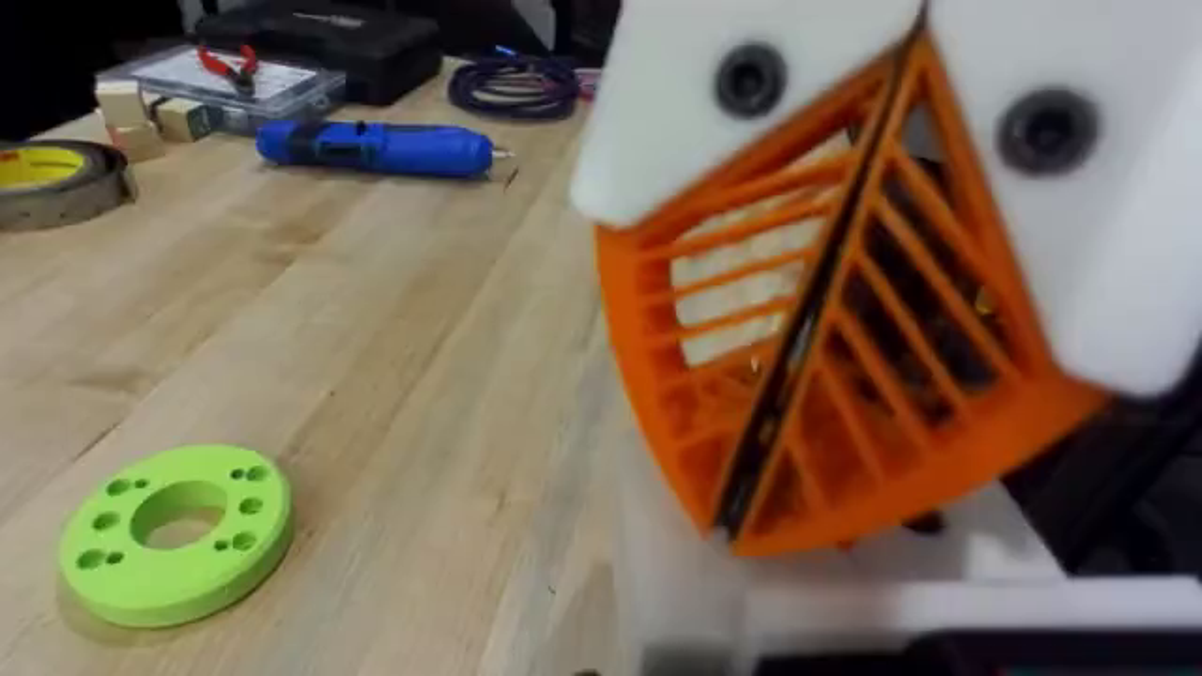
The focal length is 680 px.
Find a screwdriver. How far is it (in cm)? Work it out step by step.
Location: (378, 147)
Endpoints: (256, 138), (494, 155)
Apparent size = sqrt((494 - 256)^2 + (155 - 138)^2) = 239 px
True size: about 20.6 cm
Depth = focal length * true size / apparent size = 680 * 20.6 / 239 = 58.6 cm
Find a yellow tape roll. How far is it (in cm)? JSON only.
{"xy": [57, 179], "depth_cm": 53.3}
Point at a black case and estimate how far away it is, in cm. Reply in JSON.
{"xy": [310, 29], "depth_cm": 76.3}
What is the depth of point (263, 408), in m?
0.382
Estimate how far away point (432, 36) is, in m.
0.835
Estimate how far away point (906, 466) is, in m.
0.122
